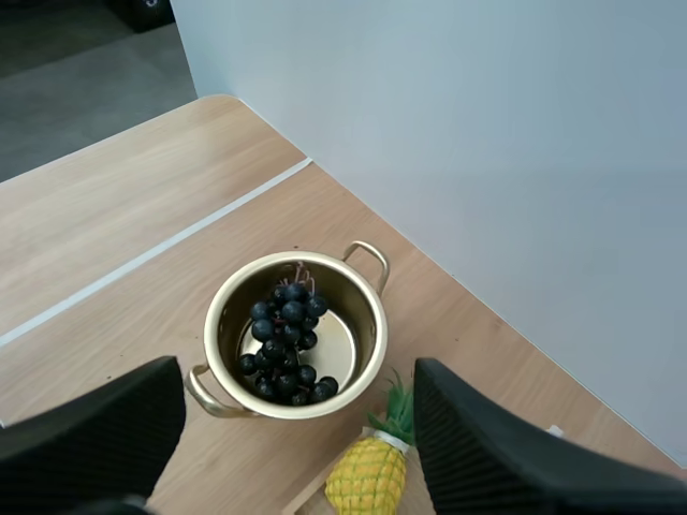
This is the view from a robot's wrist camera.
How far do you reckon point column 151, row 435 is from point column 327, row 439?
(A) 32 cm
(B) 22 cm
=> (A)
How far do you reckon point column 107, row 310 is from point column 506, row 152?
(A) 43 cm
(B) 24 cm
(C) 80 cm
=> (A)
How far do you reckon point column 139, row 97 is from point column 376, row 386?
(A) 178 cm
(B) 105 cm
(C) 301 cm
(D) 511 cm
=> (A)
